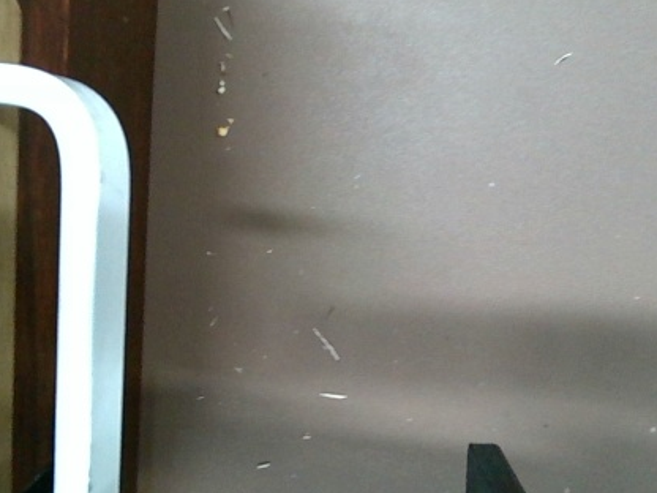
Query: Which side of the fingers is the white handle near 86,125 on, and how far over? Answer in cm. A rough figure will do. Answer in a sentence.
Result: The sideways correction needed to align the end effector with the white handle near 86,125 is 4 cm to the left.
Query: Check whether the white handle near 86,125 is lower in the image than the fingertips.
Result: No.
